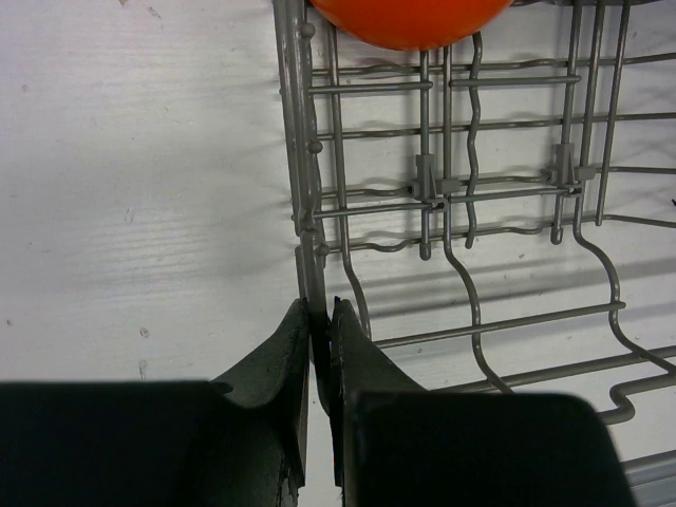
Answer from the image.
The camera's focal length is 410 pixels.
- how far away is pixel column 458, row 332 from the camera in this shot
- about 9.9 in
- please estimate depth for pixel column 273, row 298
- about 8.8 in
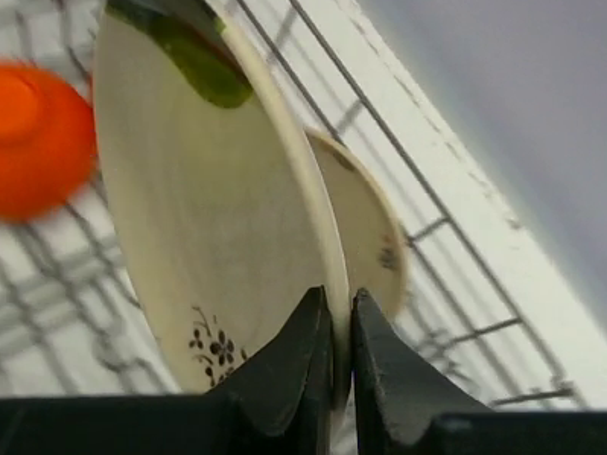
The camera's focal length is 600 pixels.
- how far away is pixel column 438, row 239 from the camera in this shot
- about 19.6 in
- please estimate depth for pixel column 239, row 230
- about 7.2 in
